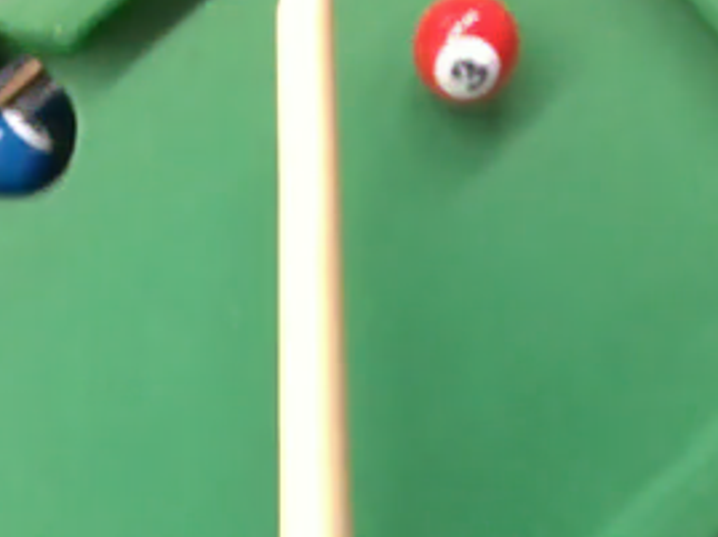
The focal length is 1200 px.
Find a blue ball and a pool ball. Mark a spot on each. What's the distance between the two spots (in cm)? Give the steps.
Blue ball: pixel (9, 158), depth ≈ 30.4 cm
Pool ball: pixel (468, 28), depth ≈ 29.1 cm
Offset across the image ≈ 11.8 cm
Depth offset = 30.4 - 29.1 = 1.3 cm
Total distance = √(offset across the image² + depth offset²) = √(11.8² + 1.3²) = 11.9 cm
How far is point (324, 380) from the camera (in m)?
0.191
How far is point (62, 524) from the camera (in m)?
0.309
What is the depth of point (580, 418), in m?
0.318
